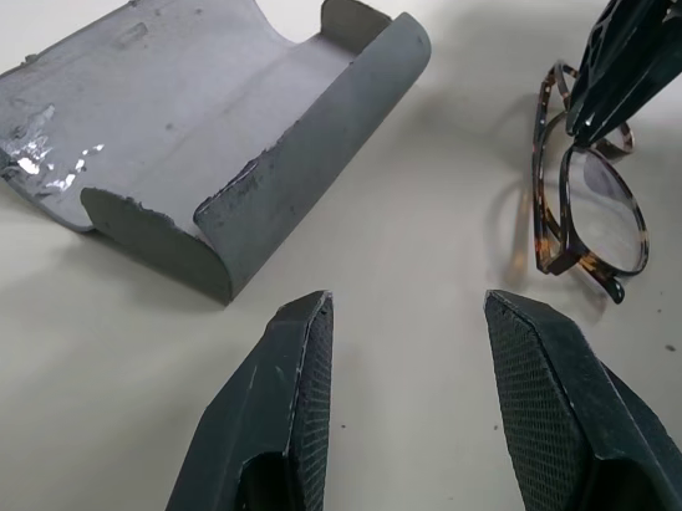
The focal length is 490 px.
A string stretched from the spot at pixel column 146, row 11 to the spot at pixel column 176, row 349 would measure 6.0 inches.
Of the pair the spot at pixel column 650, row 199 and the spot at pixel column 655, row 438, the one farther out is the spot at pixel column 650, row 199.
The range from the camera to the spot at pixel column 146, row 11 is 8.3 inches.
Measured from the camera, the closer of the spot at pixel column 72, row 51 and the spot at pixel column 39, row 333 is the spot at pixel column 39, row 333.
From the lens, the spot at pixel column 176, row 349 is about 5.6 inches away.
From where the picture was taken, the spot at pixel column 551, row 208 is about 7.2 inches away.
